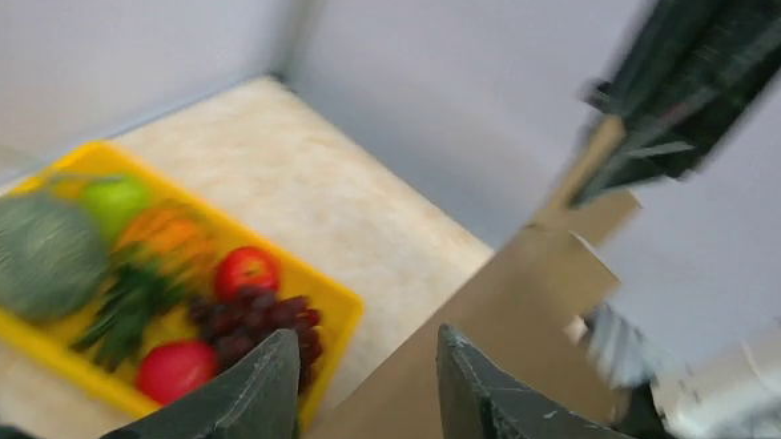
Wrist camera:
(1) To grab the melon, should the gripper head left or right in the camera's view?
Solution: left
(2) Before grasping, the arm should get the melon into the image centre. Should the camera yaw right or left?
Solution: left
